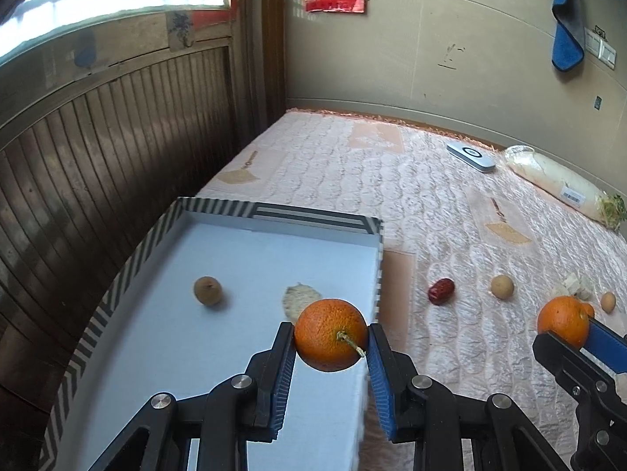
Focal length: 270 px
(1) If the robot kept only the right half of the image, would the part of the tray near column 126, row 270 still be visible?
Solution: no
(2) Would the centre of the photo get closer to the tray near column 126, row 270 if the tray near column 126, row 270 were nudged slightly rightward?
Solution: yes
